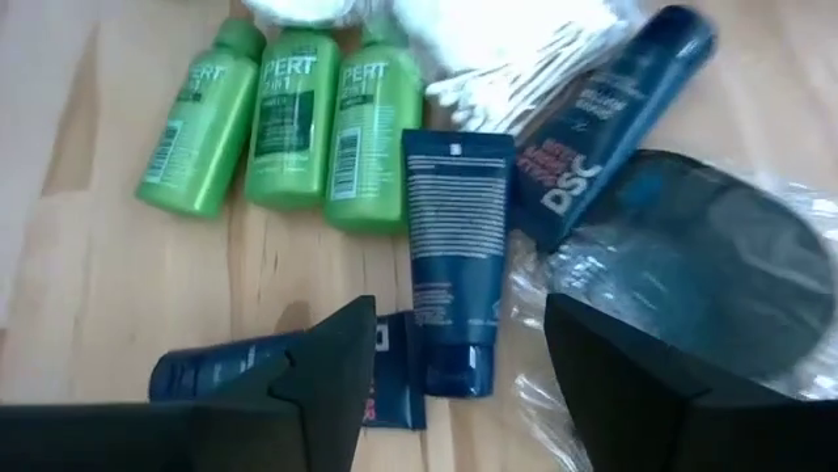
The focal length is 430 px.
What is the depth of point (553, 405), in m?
0.154
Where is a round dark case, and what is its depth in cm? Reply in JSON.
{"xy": [714, 264], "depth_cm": 14.3}
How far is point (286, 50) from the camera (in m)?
0.191
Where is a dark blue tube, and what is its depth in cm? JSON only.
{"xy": [453, 255], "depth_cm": 15.1}
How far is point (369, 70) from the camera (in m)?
0.179
